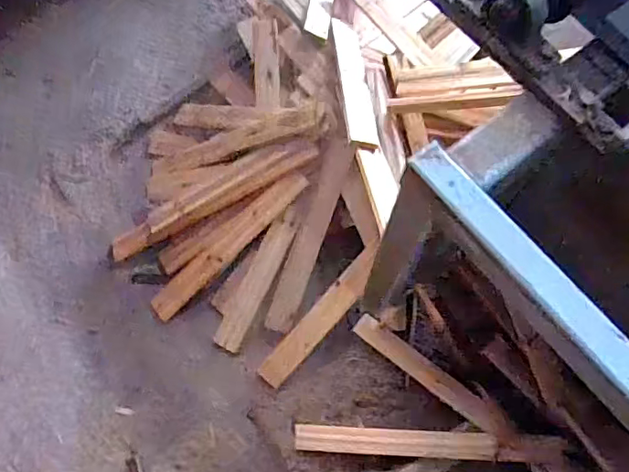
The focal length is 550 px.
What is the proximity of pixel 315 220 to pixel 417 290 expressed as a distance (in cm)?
29.2

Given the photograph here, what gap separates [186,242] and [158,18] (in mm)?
711

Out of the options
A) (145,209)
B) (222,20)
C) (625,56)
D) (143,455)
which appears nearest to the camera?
(625,56)

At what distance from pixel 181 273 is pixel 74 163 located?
0.456 meters

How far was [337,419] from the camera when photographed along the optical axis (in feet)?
4.138

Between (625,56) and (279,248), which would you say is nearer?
(625,56)

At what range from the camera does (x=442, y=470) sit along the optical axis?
1.215m

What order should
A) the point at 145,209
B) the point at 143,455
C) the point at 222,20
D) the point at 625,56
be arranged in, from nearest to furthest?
the point at 625,56
the point at 143,455
the point at 145,209
the point at 222,20

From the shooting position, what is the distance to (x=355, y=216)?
1265 millimetres

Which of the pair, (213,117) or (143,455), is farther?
(213,117)

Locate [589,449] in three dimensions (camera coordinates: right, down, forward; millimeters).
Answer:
(525, 408, 1046)

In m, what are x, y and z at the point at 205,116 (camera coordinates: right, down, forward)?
(-0.285, -0.311, 1.420)

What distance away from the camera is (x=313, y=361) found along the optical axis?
4.197 ft

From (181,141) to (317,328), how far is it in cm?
59.9

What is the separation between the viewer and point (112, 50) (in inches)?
61.17

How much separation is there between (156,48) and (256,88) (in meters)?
0.379

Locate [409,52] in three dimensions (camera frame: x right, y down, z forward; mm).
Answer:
(242, -470, 1399)

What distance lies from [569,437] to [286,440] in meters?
0.596

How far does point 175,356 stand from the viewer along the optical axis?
128.5 cm

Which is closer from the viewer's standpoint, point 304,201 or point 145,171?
point 304,201

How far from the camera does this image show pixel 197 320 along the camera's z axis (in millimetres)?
1303

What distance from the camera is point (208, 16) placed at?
1.615 m

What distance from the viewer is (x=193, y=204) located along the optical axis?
132.0 centimetres
